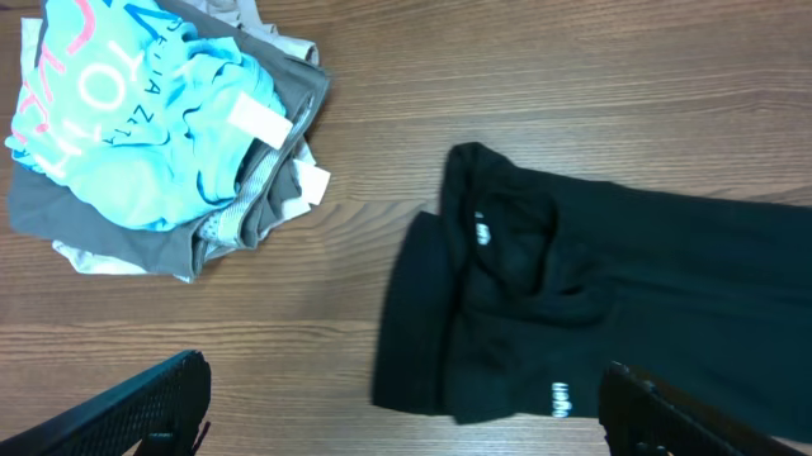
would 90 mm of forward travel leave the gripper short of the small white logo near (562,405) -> yes
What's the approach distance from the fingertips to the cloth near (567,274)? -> Something like 10 in.
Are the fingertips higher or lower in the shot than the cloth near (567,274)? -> The fingertips are lower in the shot.
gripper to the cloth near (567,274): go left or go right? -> Hmm, right.
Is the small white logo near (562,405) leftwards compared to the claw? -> no
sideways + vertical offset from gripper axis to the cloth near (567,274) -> Move the gripper 6 in right and 5 in down.
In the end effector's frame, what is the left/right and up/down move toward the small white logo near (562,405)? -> It's 6 in right and 10 in down.
